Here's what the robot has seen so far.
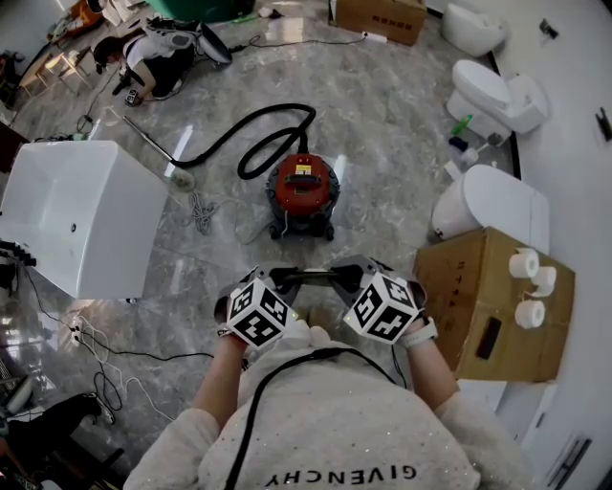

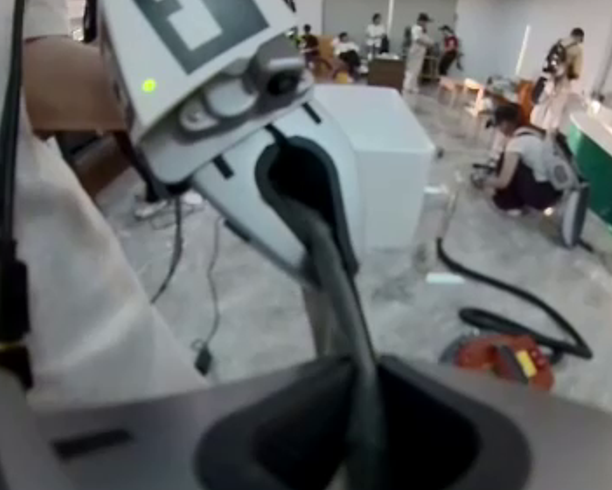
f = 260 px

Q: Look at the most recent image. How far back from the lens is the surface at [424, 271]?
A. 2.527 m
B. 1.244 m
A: B
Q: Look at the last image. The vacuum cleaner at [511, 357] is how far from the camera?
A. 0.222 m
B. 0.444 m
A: B
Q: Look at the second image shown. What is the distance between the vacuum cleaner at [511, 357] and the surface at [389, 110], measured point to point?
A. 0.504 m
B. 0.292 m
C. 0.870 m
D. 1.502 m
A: D
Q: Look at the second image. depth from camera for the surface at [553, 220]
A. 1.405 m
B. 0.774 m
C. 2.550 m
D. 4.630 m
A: A
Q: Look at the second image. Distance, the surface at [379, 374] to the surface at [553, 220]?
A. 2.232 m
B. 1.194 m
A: A
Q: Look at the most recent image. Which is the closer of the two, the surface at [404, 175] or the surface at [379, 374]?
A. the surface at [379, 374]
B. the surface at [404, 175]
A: A
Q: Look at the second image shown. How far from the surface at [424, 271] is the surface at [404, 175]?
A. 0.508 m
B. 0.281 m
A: A
